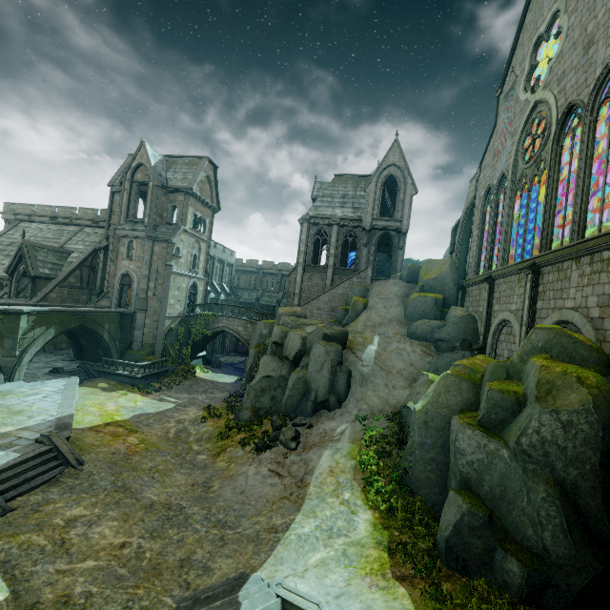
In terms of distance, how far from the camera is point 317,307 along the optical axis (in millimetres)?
31359

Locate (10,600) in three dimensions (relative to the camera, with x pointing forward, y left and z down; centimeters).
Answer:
(732, 706, 711)

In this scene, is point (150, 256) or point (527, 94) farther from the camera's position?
point (150, 256)

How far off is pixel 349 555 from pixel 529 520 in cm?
537

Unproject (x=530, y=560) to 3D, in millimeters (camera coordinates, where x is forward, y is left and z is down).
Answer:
(7773, -5745, 6522)

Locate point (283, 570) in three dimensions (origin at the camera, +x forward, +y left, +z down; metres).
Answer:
(9.18, 0.65, 7.99)

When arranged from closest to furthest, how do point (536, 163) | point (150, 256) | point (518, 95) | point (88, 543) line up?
point (88, 543) → point (536, 163) → point (518, 95) → point (150, 256)

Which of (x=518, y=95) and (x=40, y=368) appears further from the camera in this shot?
(x=40, y=368)

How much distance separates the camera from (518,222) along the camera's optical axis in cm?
1794

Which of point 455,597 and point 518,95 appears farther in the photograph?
point 518,95

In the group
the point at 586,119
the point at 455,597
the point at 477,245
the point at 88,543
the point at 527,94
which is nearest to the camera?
the point at 455,597

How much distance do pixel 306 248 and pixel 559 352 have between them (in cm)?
2619

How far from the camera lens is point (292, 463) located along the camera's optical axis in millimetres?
14375

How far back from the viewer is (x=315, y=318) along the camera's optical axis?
31344 millimetres

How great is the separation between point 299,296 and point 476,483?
1019 inches

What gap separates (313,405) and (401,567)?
8.85 metres

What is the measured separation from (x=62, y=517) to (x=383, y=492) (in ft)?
37.3

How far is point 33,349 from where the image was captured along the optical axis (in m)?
20.4

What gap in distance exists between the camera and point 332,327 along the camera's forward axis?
1962 centimetres

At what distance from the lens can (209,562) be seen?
9.41 m

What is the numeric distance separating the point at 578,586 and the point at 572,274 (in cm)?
1018

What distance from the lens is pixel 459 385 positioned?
1265 cm

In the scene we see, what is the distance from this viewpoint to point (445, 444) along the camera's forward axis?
38.8 ft
